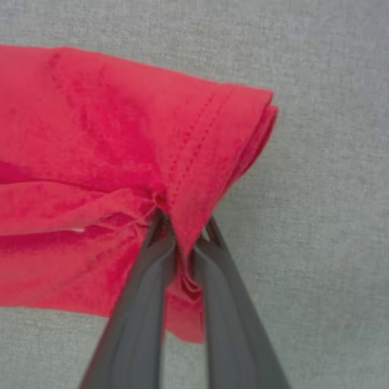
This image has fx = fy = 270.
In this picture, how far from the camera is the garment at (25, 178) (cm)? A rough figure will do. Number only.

13

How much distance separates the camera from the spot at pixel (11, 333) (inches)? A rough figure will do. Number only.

6

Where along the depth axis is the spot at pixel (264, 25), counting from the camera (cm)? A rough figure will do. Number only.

15

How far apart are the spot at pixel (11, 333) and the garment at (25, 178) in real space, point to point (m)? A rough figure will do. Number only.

0.09

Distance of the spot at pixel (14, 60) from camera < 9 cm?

no

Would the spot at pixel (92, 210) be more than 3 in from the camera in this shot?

yes

